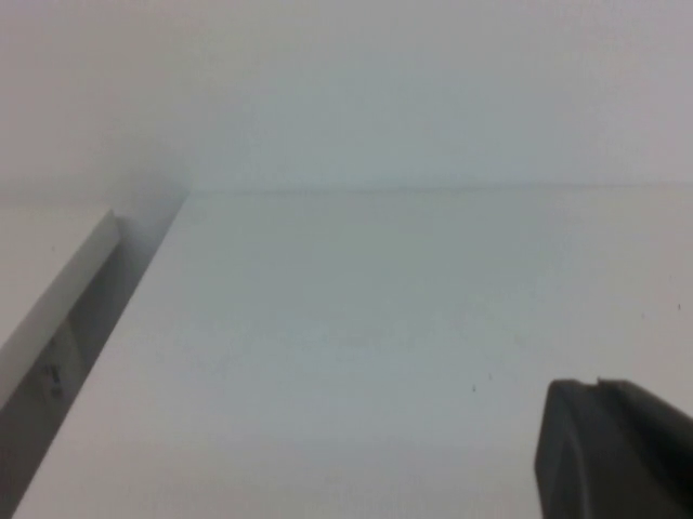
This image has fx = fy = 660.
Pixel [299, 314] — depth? 43 centimetres
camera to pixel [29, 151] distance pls 59 centimetres
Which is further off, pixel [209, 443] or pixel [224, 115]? pixel [224, 115]
